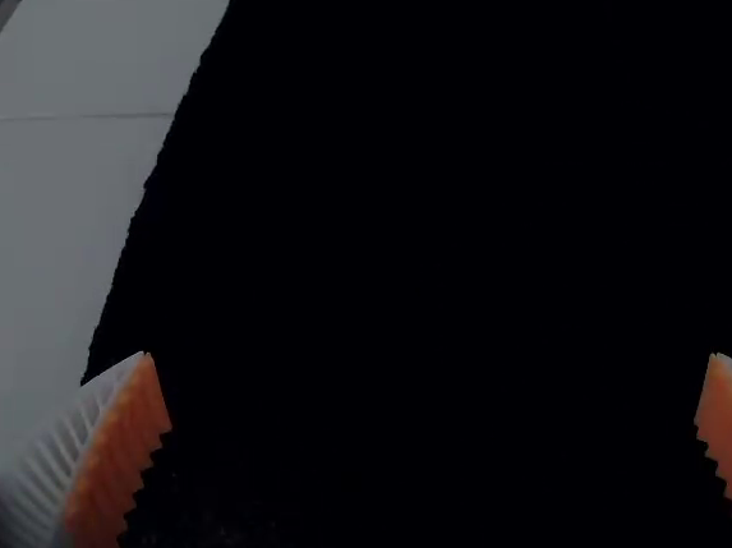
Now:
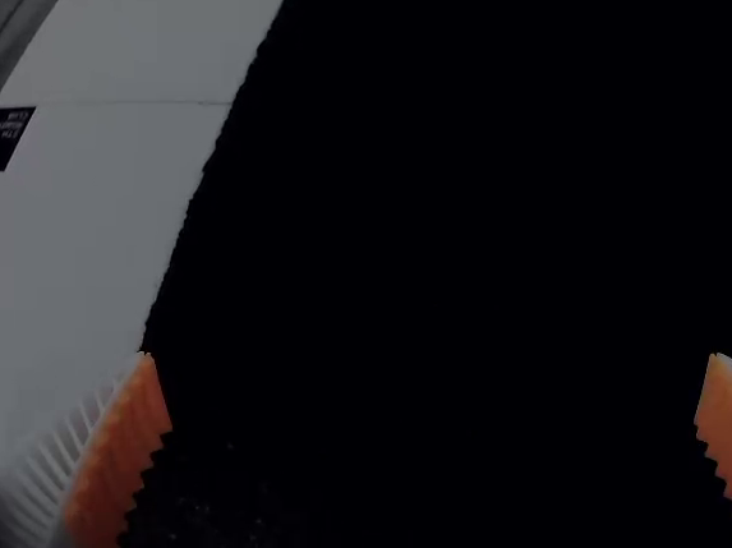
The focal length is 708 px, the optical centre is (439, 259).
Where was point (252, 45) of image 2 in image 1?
[196, 52]
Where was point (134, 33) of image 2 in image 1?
[81, 44]
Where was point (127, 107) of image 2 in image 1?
[72, 122]
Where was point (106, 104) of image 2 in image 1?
[53, 119]
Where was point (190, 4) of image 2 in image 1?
[137, 12]
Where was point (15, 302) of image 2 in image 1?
out of view
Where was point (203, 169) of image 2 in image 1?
[146, 185]
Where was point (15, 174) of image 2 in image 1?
out of view
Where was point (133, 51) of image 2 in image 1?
[79, 63]
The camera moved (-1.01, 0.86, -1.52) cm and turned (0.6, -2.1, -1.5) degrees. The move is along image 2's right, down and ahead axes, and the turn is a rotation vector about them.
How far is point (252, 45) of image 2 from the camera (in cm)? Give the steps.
In image 1: (196, 52)
Lens distortion: too large to triangulate
Depth by eye ~ 35.6 cm
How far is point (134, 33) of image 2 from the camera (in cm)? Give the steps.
In image 1: (81, 44)
Lens distortion: too large to triangulate
Depth by eye ~ 37.5 cm
